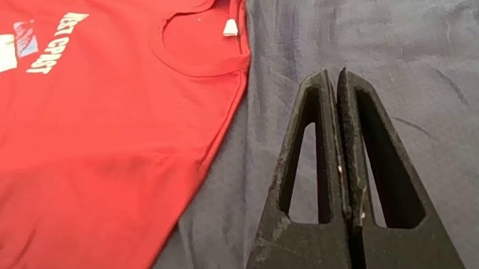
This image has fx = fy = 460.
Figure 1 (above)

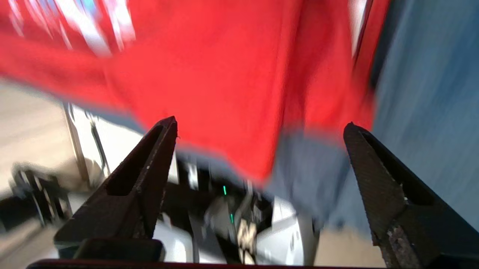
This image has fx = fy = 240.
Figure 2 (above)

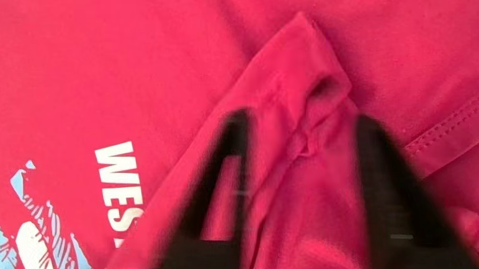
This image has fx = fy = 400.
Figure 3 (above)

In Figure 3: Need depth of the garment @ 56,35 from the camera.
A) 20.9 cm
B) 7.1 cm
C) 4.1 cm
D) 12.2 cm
A)
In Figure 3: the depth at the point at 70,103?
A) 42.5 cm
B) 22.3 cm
B)
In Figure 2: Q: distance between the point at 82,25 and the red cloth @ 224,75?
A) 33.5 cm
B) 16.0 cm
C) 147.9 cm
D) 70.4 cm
B)
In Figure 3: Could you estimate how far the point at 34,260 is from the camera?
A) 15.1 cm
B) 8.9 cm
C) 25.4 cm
C)
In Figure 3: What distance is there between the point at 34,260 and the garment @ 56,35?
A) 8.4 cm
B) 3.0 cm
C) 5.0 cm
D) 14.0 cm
D)
